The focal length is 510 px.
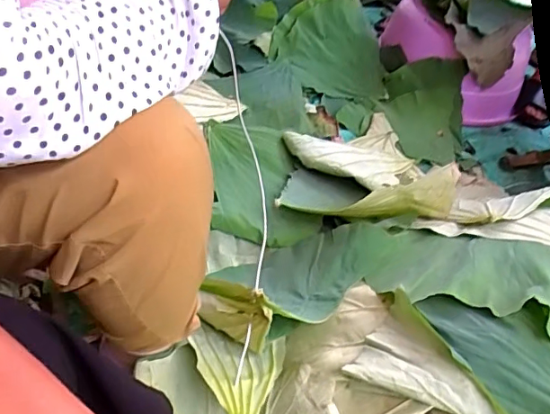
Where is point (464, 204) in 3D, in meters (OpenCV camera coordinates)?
(0.341, -0.004, 0.921)

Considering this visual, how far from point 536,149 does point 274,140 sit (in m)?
0.673

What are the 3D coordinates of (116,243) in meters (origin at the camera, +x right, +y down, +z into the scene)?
(-0.126, 0.029, 0.407)

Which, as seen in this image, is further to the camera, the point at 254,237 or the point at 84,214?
the point at 254,237

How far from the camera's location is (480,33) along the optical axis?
122.6 cm

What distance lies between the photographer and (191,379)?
66.0 centimetres

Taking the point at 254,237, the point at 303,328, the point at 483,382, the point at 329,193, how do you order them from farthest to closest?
the point at 329,193, the point at 254,237, the point at 303,328, the point at 483,382

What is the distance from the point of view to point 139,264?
0.419 m

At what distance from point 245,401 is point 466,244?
1.278ft

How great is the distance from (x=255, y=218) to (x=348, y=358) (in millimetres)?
376

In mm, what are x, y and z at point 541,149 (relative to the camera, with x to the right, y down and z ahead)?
(664, -142, 1272)

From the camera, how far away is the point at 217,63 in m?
1.209

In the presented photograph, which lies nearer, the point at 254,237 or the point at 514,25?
the point at 254,237

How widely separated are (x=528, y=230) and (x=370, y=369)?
33.7 centimetres

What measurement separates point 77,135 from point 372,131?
947 mm

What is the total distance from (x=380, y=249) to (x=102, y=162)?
0.500 metres

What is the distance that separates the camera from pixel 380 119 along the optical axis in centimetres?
125.8

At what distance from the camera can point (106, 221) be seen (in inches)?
15.40

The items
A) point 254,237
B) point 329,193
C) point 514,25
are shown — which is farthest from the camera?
point 514,25

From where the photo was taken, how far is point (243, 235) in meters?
0.927

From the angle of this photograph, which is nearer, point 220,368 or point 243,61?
point 220,368

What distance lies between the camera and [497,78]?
1.277 meters

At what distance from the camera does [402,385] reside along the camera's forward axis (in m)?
0.574
